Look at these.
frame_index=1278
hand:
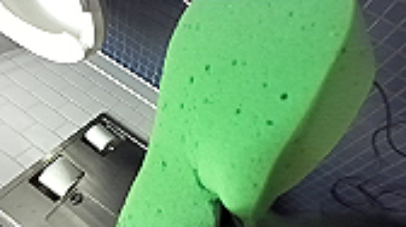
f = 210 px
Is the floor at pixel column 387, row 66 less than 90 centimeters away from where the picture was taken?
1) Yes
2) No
1)

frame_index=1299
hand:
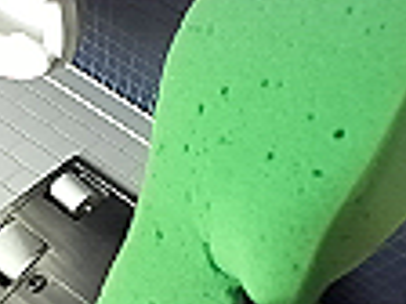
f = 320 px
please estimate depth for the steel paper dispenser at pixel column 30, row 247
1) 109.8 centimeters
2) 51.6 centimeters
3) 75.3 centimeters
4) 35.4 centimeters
3)

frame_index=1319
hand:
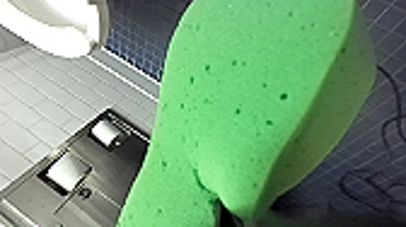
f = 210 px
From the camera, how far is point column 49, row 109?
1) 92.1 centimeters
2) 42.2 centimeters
1)

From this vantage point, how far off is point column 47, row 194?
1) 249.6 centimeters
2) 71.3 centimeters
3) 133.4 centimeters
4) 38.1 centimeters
2)

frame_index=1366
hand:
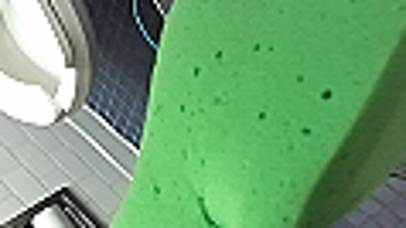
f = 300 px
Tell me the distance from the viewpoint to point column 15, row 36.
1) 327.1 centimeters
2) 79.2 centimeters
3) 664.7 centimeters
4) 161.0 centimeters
2)

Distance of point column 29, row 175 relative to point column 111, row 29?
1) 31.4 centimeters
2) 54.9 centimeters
2)

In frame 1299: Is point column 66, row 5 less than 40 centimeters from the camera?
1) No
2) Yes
1)

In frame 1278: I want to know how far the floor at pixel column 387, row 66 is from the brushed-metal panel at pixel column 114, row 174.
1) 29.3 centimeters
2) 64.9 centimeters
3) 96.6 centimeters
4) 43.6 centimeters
3)

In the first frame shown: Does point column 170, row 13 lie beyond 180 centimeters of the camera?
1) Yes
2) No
2)

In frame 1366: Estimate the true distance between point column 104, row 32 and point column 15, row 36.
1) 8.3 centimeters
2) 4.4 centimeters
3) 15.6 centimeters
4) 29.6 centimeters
4)

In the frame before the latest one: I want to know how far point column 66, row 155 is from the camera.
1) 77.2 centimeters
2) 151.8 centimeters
1)

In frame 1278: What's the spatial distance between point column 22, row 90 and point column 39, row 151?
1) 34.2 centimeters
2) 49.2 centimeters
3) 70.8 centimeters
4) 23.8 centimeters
1)

